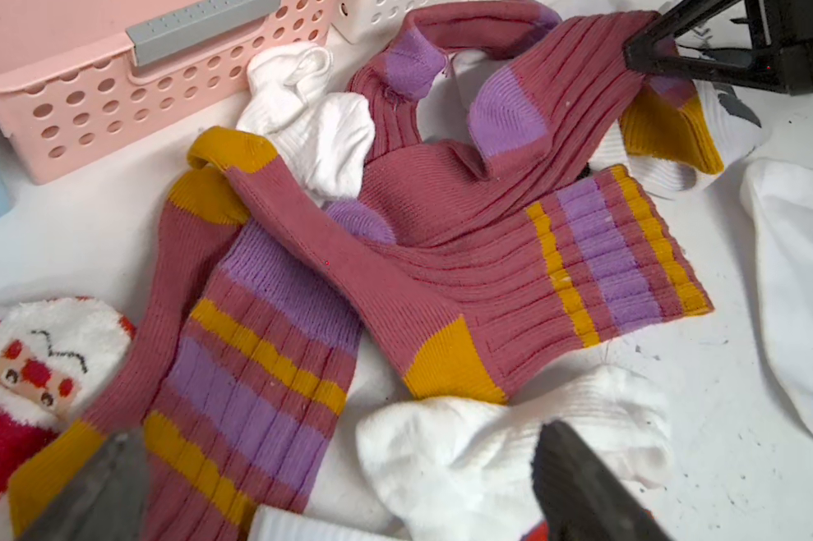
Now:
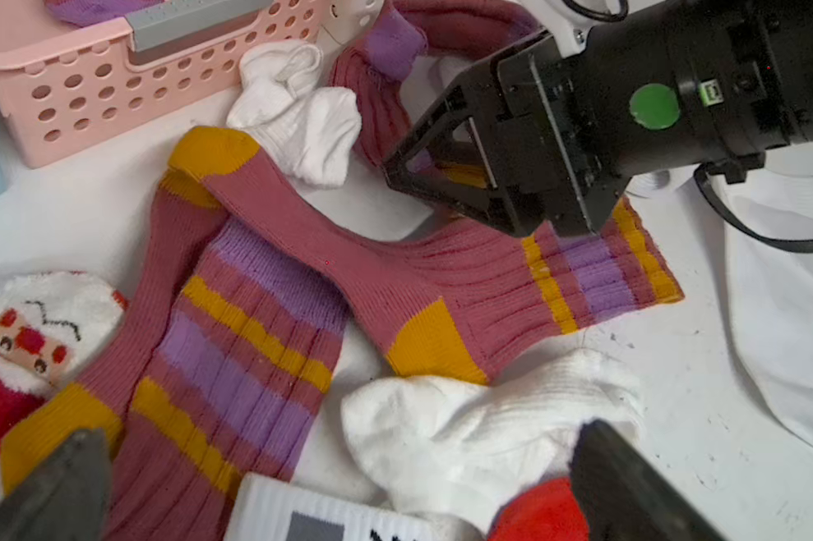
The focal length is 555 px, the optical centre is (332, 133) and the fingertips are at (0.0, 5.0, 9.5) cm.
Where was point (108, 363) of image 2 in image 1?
[117, 395]
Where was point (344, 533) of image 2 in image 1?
out of view
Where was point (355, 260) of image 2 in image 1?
[372, 273]
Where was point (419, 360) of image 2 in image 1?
[437, 381]
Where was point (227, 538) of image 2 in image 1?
out of view
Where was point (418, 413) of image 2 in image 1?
[435, 439]
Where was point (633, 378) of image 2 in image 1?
[660, 397]
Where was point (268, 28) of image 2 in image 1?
[276, 32]
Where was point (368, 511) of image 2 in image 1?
out of view
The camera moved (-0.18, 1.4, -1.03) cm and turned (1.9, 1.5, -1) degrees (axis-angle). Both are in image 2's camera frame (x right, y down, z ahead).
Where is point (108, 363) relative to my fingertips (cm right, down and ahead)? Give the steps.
Same point in image 1: (117, 395)
Lens distortion: small
Without the rotation = (117, 395) rotated by (-1.9, -1.5, 1) degrees = (92, 417)
Disparity in y = 417 − 363 = 54 px
Pixels from centre = 417 − 133 = 284 px
Depth = (focal length × move down − pixels from centre × move ahead) ÷ disparity = (555 × 1.4 − 284 × (-1.03)) ÷ 54 = (777 − (-292.52)) ÷ 54 = 1069.52 ÷ 54 = 19.8 cm
Right of the camera ≈ -8.0 cm
Down from the camera ≈ 7.7 cm
Offset = (right, down, depth) − fingertips = (-8.0, 7.7, 19.8) − (0.0, 5.0, 9.5) = (-8.0, 2.7, 10.3) cm
Would the fingertips close on that exact spot? no
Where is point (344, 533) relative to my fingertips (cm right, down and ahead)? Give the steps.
Same point in image 1: out of view, so can't triangulate
Estimated depth ≈ 20.8 cm
Right of the camera ≈ 0.5 cm
Down from the camera ≈ 14.1 cm
Offset = (right, down, depth) − fingertips = (0.5, 14.1, 20.8) − (0.0, 5.0, 9.5) = (0.5, 9.1, 11.3) cm
Would the fingertips close on that exact spot? no
